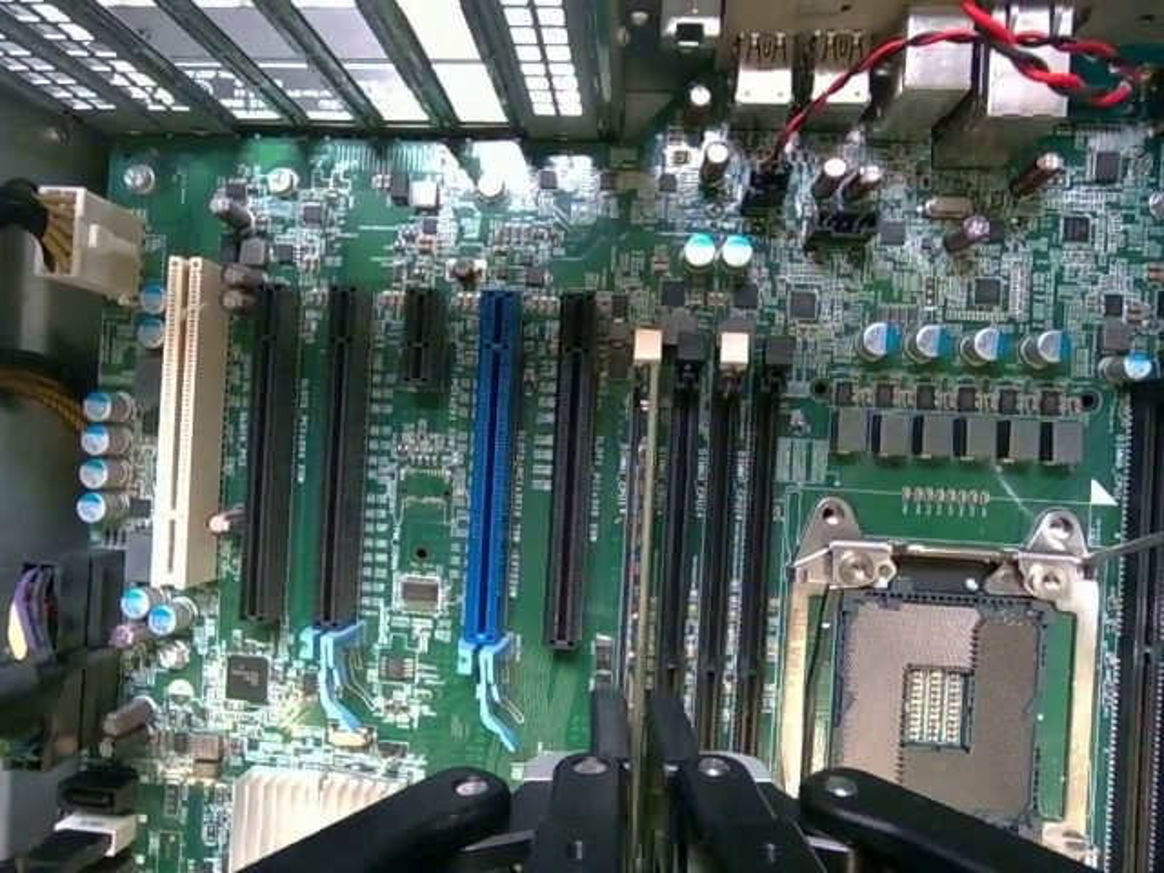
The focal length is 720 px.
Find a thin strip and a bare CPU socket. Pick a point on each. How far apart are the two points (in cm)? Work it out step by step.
Thin strip: at (637, 548), depth ≈ 18.6 cm
Bare CPU socket: at (937, 692), depth ≈ 18.0 cm
Gap across the image ≈ 8.4 cm
Depth gap = 18.6 − 18.0 = 0.6 cm
Distance = √(gap across the image² + depth gap²) = √(8.4² + 0.6²) = 8.4 cm
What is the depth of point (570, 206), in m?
0.191
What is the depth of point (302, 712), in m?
0.195
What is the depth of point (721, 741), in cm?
18.4
